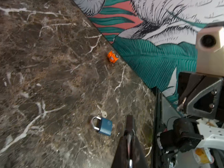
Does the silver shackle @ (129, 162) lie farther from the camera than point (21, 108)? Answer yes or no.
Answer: no
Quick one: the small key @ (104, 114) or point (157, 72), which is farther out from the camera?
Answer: point (157, 72)
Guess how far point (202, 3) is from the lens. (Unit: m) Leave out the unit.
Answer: 0.394
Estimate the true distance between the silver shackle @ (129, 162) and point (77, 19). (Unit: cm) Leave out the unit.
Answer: 51.2
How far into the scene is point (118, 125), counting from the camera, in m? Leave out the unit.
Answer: 0.362
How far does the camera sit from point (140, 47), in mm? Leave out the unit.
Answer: 587
